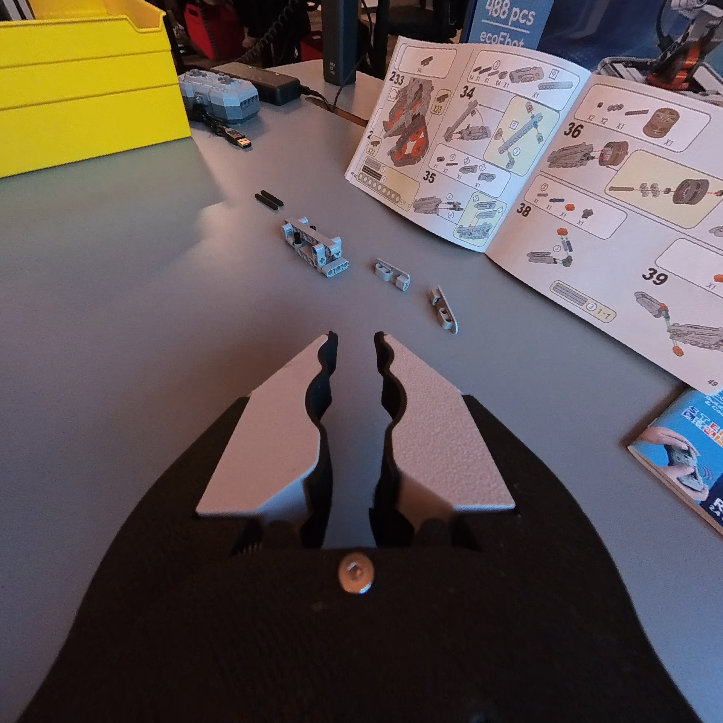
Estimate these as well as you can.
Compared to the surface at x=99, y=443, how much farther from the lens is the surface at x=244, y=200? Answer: Estimated 140mm.
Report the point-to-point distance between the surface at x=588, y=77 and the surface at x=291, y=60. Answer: Somewhere around 3318mm.
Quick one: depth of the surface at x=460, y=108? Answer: It's 236mm away.
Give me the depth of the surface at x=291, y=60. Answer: 2488mm, roughly.
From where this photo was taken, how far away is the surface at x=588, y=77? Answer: The surface at x=588, y=77 sits about 196mm away.
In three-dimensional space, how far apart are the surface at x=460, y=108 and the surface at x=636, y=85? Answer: Best guess: 108mm.
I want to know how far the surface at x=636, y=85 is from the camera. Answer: I'd estimate 181mm.
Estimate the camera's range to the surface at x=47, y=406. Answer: It's 172mm away.
